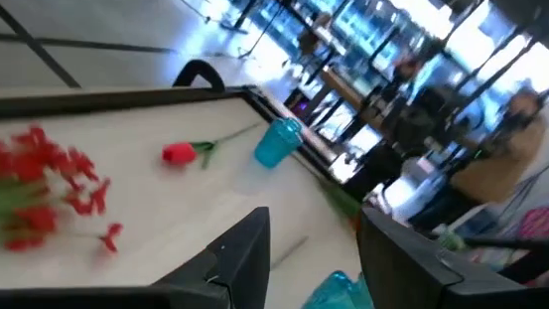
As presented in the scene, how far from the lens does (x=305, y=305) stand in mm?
353

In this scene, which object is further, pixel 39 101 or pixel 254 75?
pixel 254 75

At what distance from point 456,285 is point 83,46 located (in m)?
2.512

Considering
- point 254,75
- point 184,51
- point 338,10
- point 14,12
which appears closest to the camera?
point 14,12

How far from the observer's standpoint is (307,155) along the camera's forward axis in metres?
0.781

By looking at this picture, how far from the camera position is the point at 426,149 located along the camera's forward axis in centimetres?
53.8

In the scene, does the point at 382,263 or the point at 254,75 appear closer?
the point at 382,263

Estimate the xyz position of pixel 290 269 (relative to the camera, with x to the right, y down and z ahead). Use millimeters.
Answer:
(23, 165, 454)

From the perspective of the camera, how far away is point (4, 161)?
0.262 m

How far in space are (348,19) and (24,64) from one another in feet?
11.882

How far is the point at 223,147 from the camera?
58.0cm

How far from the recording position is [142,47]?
102.70 inches

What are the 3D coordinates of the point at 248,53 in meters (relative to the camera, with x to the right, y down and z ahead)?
(-0.337, -1.330, 4.296)

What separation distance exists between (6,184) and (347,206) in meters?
0.579

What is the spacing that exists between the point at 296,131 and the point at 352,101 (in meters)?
1.470

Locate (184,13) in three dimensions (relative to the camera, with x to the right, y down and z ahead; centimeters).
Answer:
(-105.2, -164.2, 383.3)

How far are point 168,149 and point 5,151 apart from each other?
0.192m

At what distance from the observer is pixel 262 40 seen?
184.63 inches

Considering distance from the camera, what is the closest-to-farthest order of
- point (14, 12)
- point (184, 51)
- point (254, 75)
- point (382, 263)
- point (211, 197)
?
point (382, 263), point (211, 197), point (14, 12), point (184, 51), point (254, 75)

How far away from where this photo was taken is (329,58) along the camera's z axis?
437.2cm

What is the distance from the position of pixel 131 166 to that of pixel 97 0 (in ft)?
9.520

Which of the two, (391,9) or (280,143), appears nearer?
(280,143)

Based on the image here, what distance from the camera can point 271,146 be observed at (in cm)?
60.9
